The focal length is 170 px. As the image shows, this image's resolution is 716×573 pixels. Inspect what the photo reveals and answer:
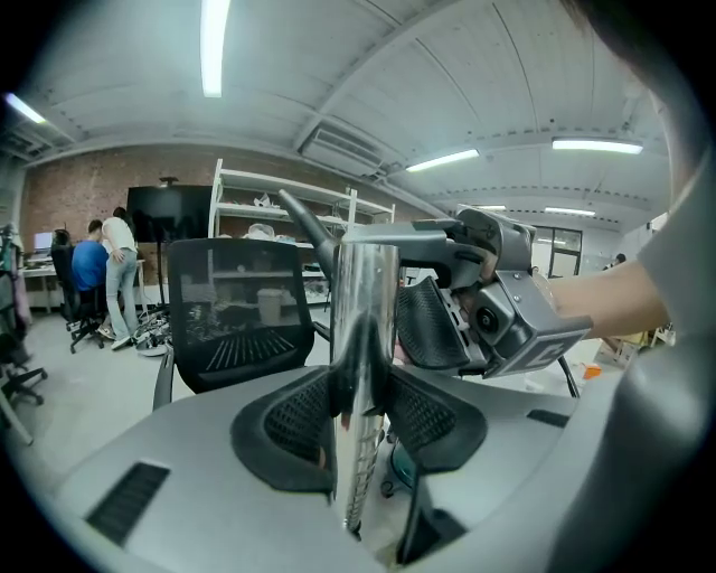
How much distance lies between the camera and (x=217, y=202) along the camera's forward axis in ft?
6.20

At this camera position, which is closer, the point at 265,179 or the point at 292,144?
the point at 265,179

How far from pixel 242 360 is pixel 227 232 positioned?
2584mm

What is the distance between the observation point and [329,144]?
7.376 feet

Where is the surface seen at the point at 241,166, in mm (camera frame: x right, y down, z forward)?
(-1891, -1946, 2136)

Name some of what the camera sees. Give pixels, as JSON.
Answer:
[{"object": "wand", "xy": [364, 313]}]

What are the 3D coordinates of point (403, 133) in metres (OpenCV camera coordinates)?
(0.763, -2.461, 2.179)

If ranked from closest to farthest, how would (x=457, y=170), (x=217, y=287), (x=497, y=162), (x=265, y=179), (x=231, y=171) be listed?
(x=217, y=287), (x=231, y=171), (x=265, y=179), (x=497, y=162), (x=457, y=170)

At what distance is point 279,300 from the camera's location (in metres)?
0.63

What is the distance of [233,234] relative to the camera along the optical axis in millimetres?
2285

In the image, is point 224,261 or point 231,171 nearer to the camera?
point 224,261

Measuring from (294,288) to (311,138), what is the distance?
9.464ft

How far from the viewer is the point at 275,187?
89.01 inches

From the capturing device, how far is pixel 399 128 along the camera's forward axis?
205.7cm

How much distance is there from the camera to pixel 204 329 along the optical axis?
1.404 ft

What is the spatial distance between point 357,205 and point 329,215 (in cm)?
59.5

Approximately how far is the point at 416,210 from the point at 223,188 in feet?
16.46

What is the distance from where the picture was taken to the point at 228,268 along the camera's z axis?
1.716ft
